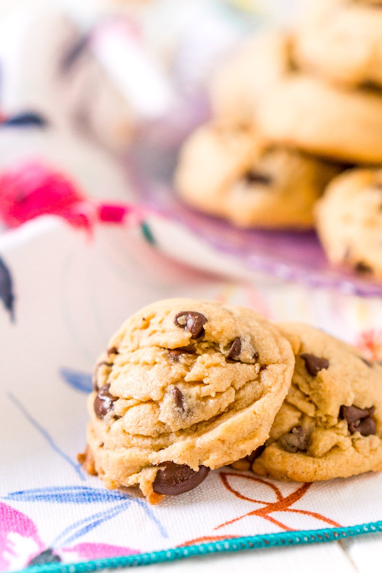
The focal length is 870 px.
The camera sees pixel (145, 387) at a depth of 214 millimeters.
The picture puts the cookie on plate located at (184, 395) at a depth of 211 millimeters.
The scene depth at the chocolate chip located at (178, 478) is 206 millimeters.
